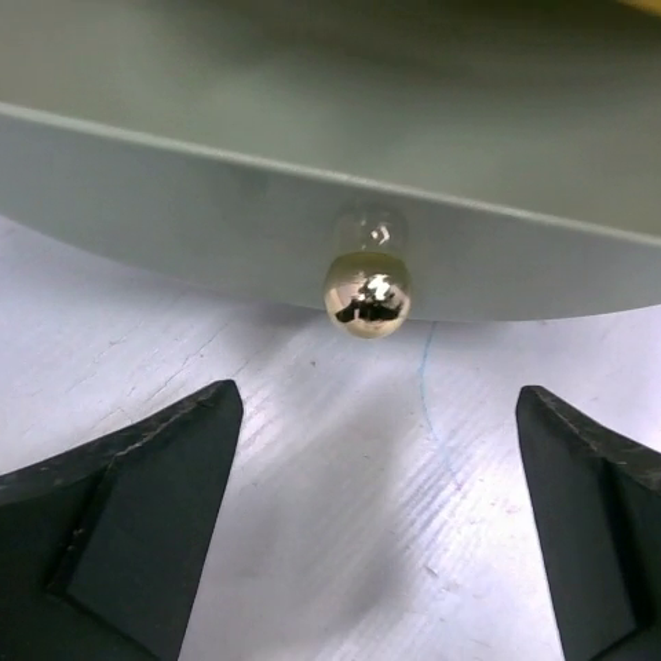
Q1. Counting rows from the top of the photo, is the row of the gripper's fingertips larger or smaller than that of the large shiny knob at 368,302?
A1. Larger

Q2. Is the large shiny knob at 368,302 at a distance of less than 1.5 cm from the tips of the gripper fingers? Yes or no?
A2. No

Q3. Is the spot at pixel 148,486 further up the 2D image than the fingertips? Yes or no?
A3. No

